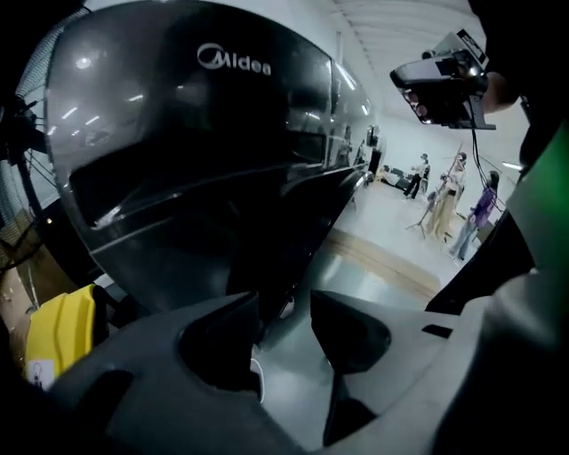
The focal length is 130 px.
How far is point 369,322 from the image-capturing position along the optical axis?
0.046m

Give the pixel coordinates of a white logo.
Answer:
[212, 57]

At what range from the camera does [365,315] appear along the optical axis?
5.1 centimetres
